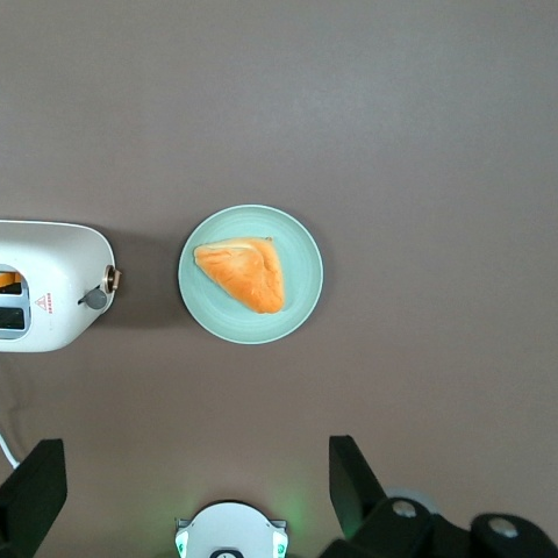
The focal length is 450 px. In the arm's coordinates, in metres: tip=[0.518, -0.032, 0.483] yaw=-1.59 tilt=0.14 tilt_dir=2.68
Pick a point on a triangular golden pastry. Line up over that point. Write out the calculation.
Triangular golden pastry: at (243, 266)
Where the gripper would land: (245, 229)
Offset right in the picture ~ -0.001 m
Offset up in the picture ~ -0.044 m
Picture right, in the arm's axes = (cos(yaw), sin(yaw)) = (cos(-1.59), sin(-1.59)) = (-0.019, -1.000)
Picture up, in the arm's axes = (-sin(yaw), cos(yaw)) = (1.000, -0.019)
Move = offset right * picture right + offset up * picture up = -0.001 * (-0.019, -1.000) + (-0.044) * (1.000, -0.019) = (-0.044, 0.002) m
Target = tip + move = (0.518, -0.032) + (-0.044, 0.002) = (0.474, -0.030) m
Length of the move = sqrt((-0.044)**2 + 0.002**2) = 0.044 m
Lined up before the move (within 0.02 m)? 0.044 >= 0.02, so no
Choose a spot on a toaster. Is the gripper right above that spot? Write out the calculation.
Toaster: at (57, 266)
Where the gripper would land: (245, 229)
Offset right in the picture ~ -0.201 m
Offset up in the picture ~ -0.017 m
Picture right, in the arm's axes = (cos(yaw), sin(yaw)) = (cos(-1.59), sin(-1.59)) = (-0.019, -1.000)
Picture up, in the arm's axes = (-sin(yaw), cos(yaw)) = (1.000, -0.019)
Move = offset right * picture right + offset up * picture up = -0.201 * (-0.019, -1.000) + (-0.017) * (1.000, -0.019) = (-0.013, 0.201) m
Target = tip + move = (0.518, -0.032) + (-0.013, 0.201) = (0.505, 0.169) m
Length of the move = sqrt((-0.013)**2 + 0.201**2) = 0.201 m
Lined up (within 0.02 m)? 0.201 >= 0.02, so no
